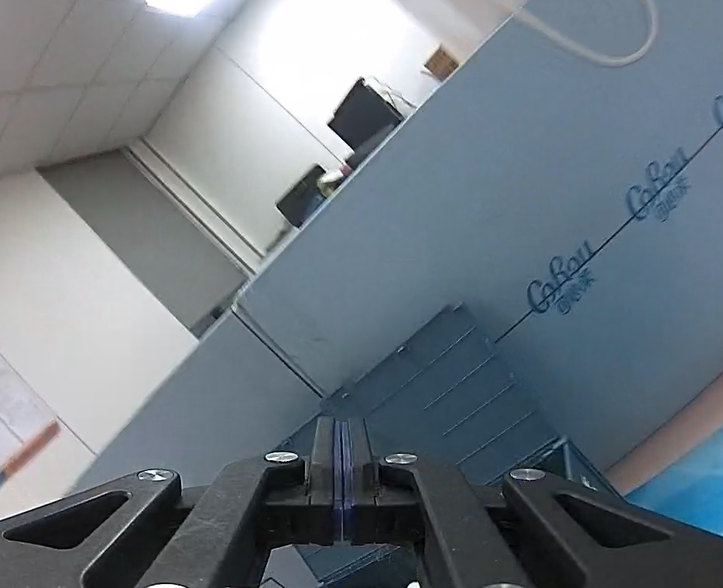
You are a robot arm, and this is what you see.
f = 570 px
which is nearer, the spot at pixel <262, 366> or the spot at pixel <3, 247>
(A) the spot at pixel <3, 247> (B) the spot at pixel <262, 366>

(B) the spot at pixel <262, 366>

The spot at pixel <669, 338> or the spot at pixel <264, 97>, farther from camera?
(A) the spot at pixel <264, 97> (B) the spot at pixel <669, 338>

(A) the spot at pixel <264, 97>

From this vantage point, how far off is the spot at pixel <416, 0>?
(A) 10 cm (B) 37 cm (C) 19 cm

(B) 37 cm

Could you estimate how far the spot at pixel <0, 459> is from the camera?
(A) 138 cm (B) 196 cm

(B) 196 cm

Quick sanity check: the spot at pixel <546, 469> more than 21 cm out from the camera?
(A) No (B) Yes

(B) Yes

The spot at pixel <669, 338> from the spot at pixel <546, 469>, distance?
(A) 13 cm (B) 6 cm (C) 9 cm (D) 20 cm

(A) 13 cm

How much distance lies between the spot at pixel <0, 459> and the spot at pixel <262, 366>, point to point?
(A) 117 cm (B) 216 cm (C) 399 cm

(B) 216 cm

